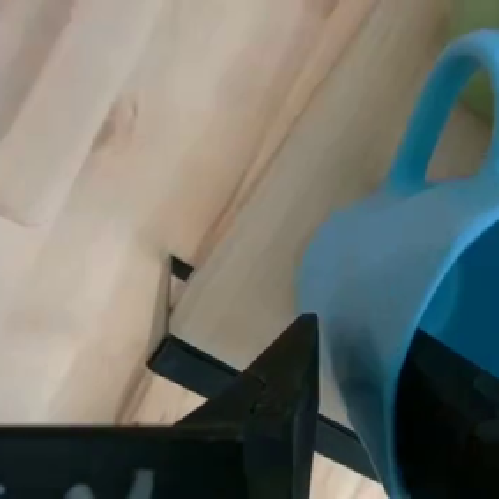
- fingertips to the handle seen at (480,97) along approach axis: 3.4 inches
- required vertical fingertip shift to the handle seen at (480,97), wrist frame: up: 2.0 inches
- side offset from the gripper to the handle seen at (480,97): right: 2.2 inches
